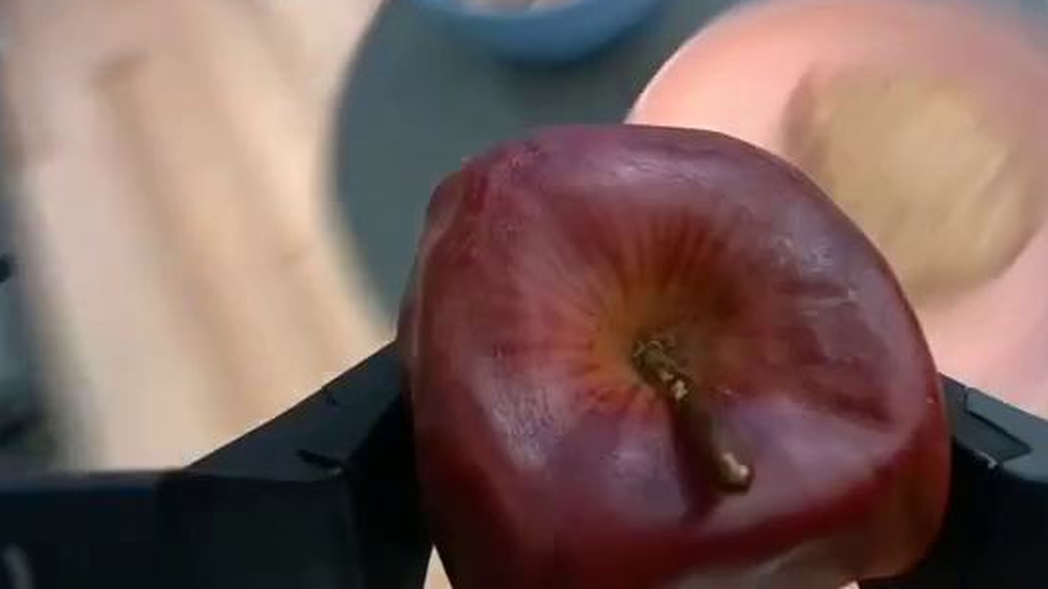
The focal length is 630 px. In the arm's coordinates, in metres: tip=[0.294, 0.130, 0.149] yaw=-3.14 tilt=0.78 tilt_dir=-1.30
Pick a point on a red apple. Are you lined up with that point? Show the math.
Red apple: at (673, 347)
Spot straight below the gripper: (646, 345)
Error right in the picture ≈ 0.009 m
Error up in the picture ≈ -0.008 m
Picture right, in the arm's axes = (cos(yaw), sin(yaw)) = (cos(-3.14), sin(-3.14)) = (-1.000, -0.002)
Picture up, in the arm's axes = (-sin(yaw), cos(yaw)) = (0.002, -1.000)
Move = error right × picture right + error up × picture up = 0.009 × (-1.000, -0.002) + (-0.008) × (0.002, -1.000) = (-0.009, 0.008) m
Goal = tip + move = (0.294, 0.130) + (-0.009, 0.008) = (0.285, 0.138) m
Length of the move = √((-0.009)² + 0.008²) = 0.012 m
Lined up (within 0.02 m)? 0.012 < 0.02, so yes
